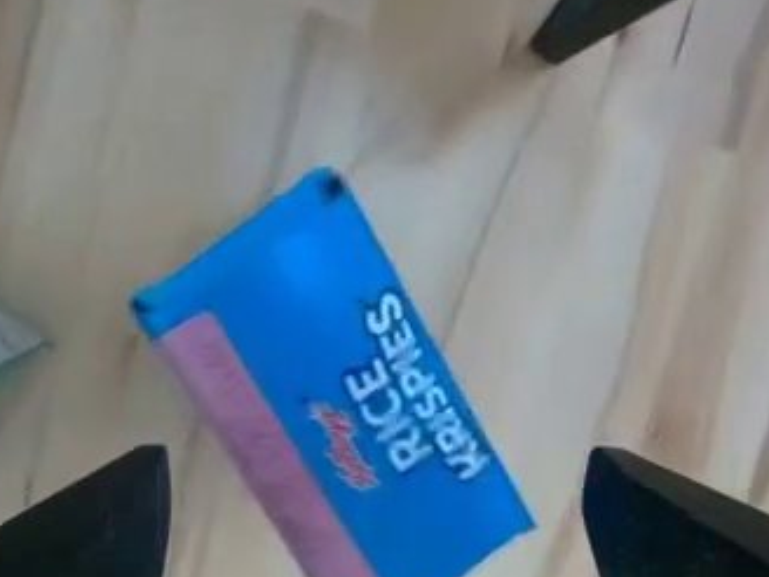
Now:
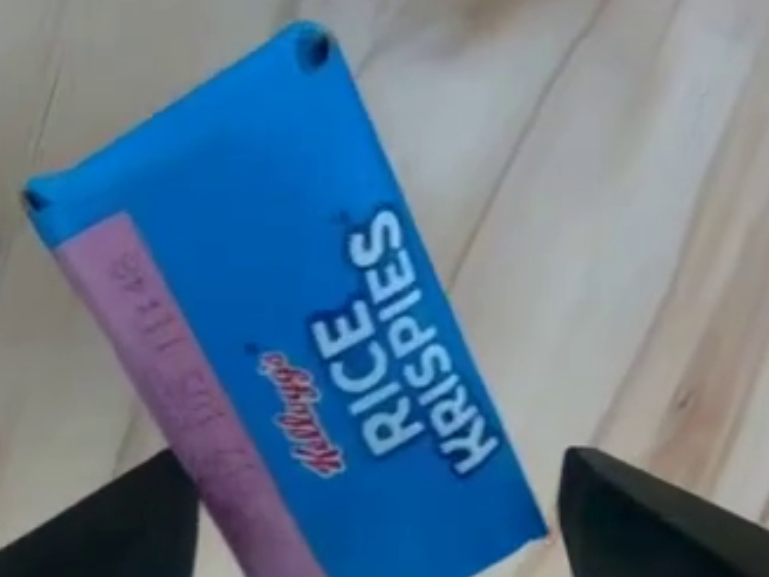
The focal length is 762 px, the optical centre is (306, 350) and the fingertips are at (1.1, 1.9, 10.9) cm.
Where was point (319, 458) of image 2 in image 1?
[358, 477]
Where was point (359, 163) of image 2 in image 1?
[367, 262]
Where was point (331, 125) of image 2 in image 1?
[346, 240]
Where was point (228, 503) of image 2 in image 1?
[292, 518]
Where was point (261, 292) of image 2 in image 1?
[306, 358]
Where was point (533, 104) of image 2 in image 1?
[494, 194]
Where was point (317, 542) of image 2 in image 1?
[363, 542]
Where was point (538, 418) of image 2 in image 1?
[532, 441]
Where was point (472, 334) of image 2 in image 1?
[463, 378]
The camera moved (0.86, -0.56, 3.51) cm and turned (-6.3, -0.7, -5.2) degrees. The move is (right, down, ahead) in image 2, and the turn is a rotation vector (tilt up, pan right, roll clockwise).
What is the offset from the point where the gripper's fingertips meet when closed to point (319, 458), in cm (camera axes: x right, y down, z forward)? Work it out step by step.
In image 1: (358, 477)
Lens distortion: small
Corrected for the turn = (358, 477) rotated by (6.3, 0.7, 5.2) degrees = (359, 397)
Shift in y = 397 - 458 = -61 px
Pixels from centre = 397 - 350 = 47 px
Depth = (focal length * move down - pixels from centre * move ahead) / shift = (762 * (-0.56) - 47 * 3.51) / (-61) = (-426.72 - 164.97) / (-61) = -591.69 / (-61) = 9.7 cm
Right of the camera = (x - centre x) * depth / focal length = (319 - 306) * 9.7 / 762 = 0.2 cm
Down from the camera = (y - centre y) * depth / focal length = (458 - 350) * 9.7 / 762 = 1.4 cm
Offset = (right, down, depth) - fingertips = (0.2, 1.4, 9.7) - (1.1, 1.9, 10.9) = (-0.9, -0.5, -1.2) cm
Would closing now pinch that exact spot? yes
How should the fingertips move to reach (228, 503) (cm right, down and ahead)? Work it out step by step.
In image 1: (292, 518)
Lens distortion: small
Corrected for the turn = (292, 518) rotated by (6.3, 0.7, 5.2) degrees = (290, 430)
Shift in y = 430 - 503 = -73 px
Pixels from centre = 430 - 350 = 80 px
Depth = (focal length * move down - pixels from centre * move ahead) / shift = (762 * (-0.56) - 80 * 3.51) / (-73) = (-426.72 - 280.8) / (-73) = -707.52 / (-73) = 9.7 cm
Right of the camera = (x - centre x) * depth / focal length = (228 - 306) * 9.7 / 762 = -1.0 cm
Down from the camera = (y - centre y) * depth / focal length = (503 - 350) * 9.7 / 762 = 1.9 cm
Offset = (right, down, depth) - fingertips = (-1.0, 1.9, 9.7) - (1.1, 1.9, 10.9) = (-2.1, 0.0, -1.2) cm
Would closing now pinch that exact spot? maybe
